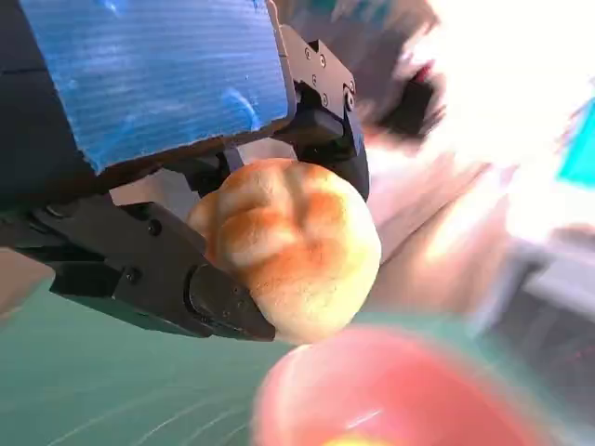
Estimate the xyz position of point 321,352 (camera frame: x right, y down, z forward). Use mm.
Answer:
(22, 110, 316)

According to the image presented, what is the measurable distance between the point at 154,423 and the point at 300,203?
267 millimetres

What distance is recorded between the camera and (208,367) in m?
0.37

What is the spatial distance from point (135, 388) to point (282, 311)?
27.1 centimetres

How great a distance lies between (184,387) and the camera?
33.5cm

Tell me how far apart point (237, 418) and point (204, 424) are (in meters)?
0.03

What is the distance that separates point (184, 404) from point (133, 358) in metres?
0.07

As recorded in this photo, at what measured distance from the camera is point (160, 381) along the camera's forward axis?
13.16 inches

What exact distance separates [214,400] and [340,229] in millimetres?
278

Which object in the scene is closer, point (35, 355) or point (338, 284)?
point (338, 284)

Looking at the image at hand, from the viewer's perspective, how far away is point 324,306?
0.12 metres

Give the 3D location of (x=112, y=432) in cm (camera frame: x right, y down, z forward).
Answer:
(-14.3, 16.1, 28.1)

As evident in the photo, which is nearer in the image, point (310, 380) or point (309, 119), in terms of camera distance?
point (309, 119)

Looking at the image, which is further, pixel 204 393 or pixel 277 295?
pixel 204 393

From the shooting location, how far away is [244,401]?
13.40 inches

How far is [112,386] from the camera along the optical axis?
1.040ft

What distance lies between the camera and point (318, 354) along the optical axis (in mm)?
314

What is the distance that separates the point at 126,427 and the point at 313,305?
255 mm

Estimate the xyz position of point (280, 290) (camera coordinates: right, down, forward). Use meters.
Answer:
(-0.005, 0.021, 0.117)

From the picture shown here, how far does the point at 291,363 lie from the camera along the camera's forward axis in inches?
11.61

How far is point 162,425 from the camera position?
11.67 inches
